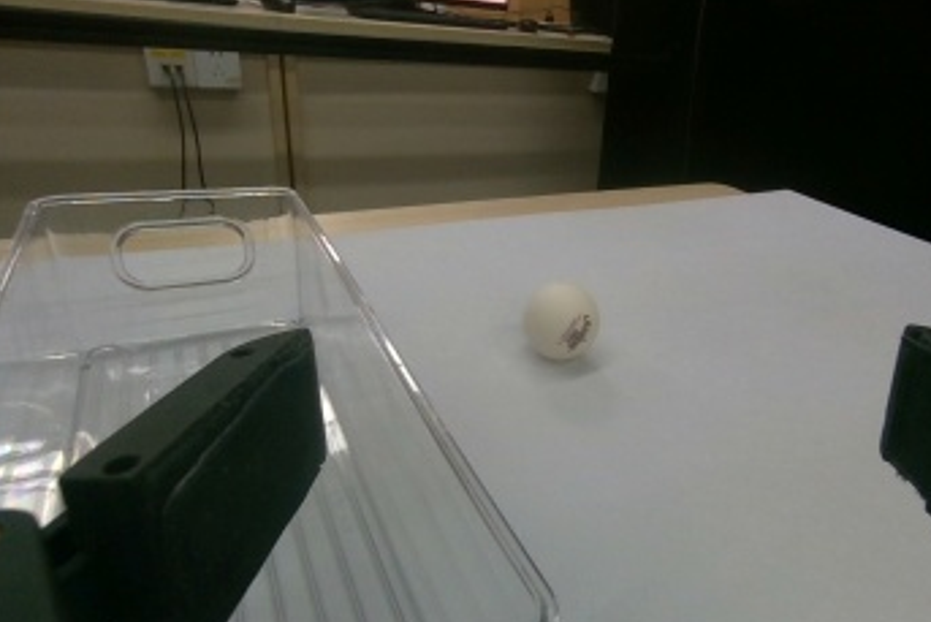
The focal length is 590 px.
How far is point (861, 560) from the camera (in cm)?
21.7
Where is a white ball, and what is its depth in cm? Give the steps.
Location: (560, 319)
Edges: (561, 283), (561, 362)
Size in the image = 362 - 283 = 79 px
Physical size ≈ 4.0 cm
Distance from the camera = focal length × physical size / size in the image = 590 × 4.0 / 79 = 29.9 cm
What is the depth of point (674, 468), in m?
0.249
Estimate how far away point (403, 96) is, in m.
1.508
